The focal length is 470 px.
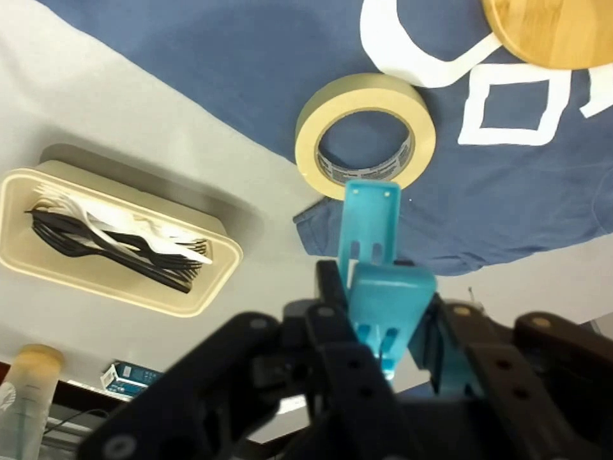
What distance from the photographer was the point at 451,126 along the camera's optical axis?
405 mm

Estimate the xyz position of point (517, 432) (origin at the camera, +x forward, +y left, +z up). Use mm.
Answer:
(78, -34, -33)

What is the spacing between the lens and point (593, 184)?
0.452m

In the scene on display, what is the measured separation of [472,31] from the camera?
0.343m

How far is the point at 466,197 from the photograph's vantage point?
18.33 inches

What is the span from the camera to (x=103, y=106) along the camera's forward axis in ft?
1.239

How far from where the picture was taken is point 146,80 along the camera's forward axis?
0.362 m

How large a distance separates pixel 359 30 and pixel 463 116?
0.119 metres

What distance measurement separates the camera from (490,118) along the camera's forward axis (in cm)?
39.9

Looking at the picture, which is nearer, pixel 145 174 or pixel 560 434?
pixel 560 434

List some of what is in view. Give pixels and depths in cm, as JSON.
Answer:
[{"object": "tape roll", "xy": [307, 137], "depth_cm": 38.1}, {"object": "cutlery tray", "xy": [118, 280], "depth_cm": 51.2}, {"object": "blue clip", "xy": [391, 294], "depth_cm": 14.1}]

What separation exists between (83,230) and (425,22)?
1.219 feet

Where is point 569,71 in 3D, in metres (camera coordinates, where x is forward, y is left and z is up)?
(0.368, -0.198, 0.119)

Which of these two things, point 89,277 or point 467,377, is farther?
point 89,277

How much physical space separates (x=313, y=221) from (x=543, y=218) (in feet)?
0.756

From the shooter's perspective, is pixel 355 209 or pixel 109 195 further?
pixel 109 195

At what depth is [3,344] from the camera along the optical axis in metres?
0.681

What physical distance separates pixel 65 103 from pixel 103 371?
1.764 feet
